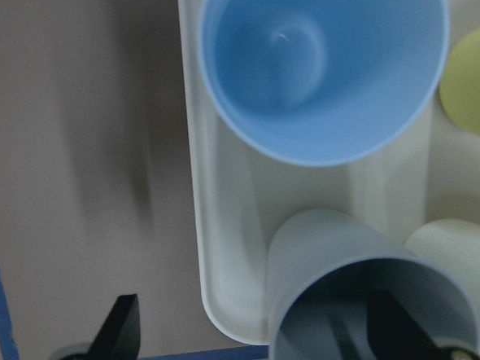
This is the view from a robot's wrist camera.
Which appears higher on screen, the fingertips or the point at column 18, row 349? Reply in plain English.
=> The fingertips are higher in the frame.
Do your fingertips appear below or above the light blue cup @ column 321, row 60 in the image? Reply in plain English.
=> In the image, the fingertips are below the light blue cup @ column 321, row 60.
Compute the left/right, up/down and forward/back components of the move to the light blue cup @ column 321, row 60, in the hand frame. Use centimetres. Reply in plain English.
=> 3.5 centimeters to the right, 10.5 centimeters up and 3.3 centimeters forward in the gripper frame.
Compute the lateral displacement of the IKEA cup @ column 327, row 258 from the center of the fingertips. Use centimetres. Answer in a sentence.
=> It comes to 3.1 centimeters to the right.
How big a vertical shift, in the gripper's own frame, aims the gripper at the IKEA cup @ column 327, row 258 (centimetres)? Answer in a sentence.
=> Go 2.0 centimeters up.
